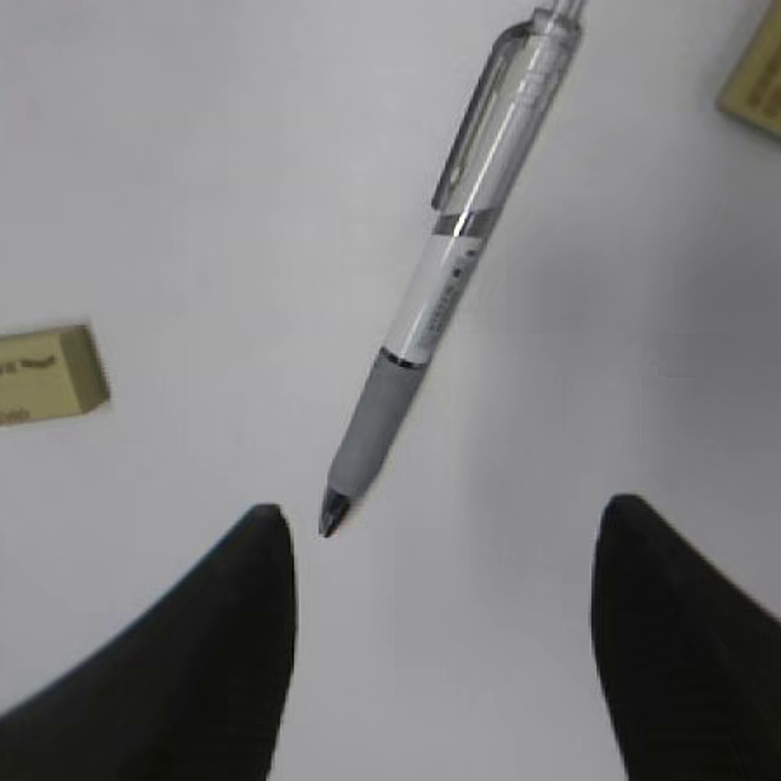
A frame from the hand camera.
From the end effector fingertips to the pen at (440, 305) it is 88 mm.
